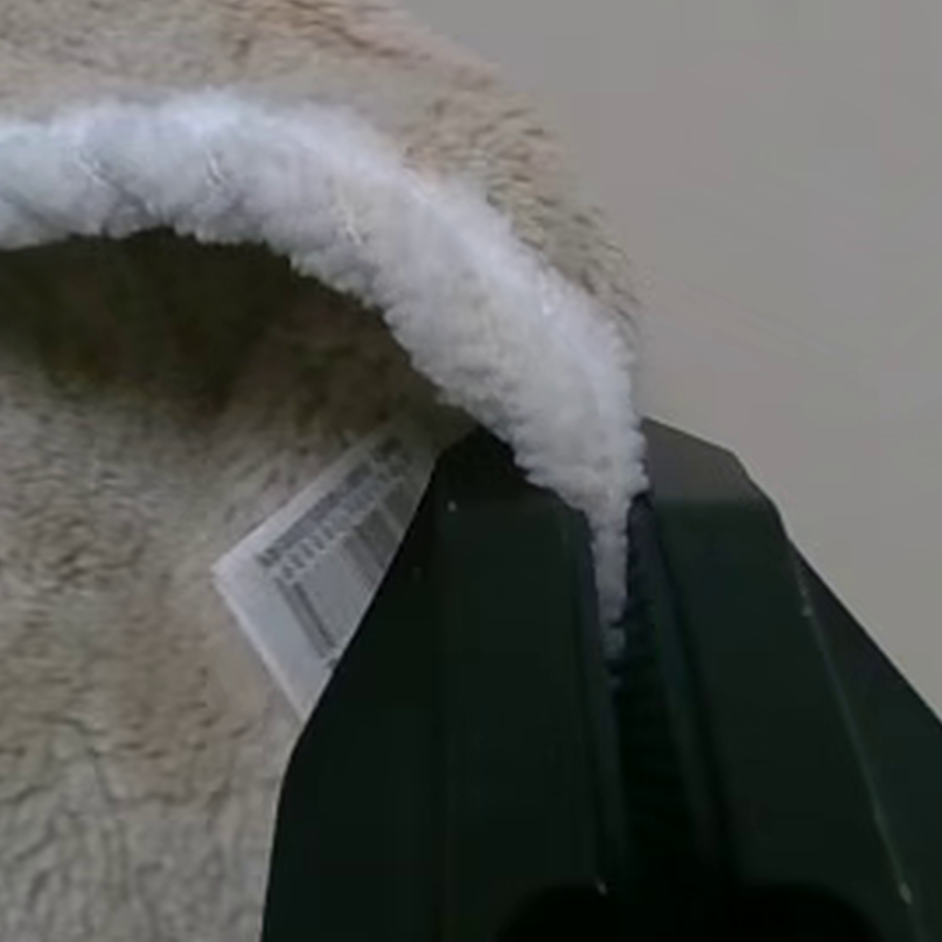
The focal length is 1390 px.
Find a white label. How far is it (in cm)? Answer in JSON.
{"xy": [302, 579], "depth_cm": 9.6}
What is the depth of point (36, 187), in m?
0.085
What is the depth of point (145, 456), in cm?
9.8
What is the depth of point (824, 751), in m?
0.064
